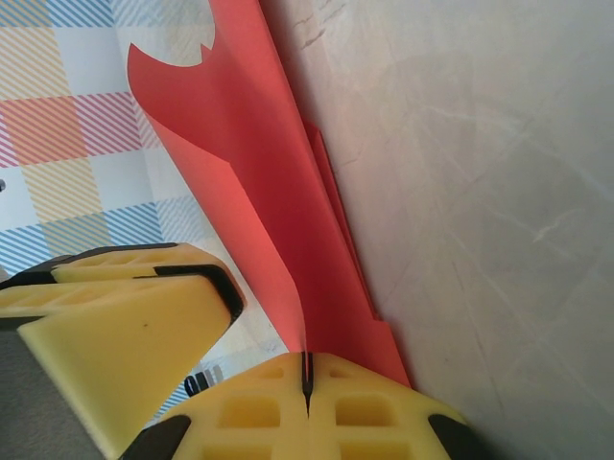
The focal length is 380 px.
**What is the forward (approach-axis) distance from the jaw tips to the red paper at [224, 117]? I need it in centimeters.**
About 3.6 centimeters, forward only.

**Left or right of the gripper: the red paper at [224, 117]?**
Left, no doubt.

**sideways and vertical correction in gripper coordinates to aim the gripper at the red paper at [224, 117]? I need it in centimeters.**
The gripper should go 2.2 centimeters left and 5.5 centimeters up.

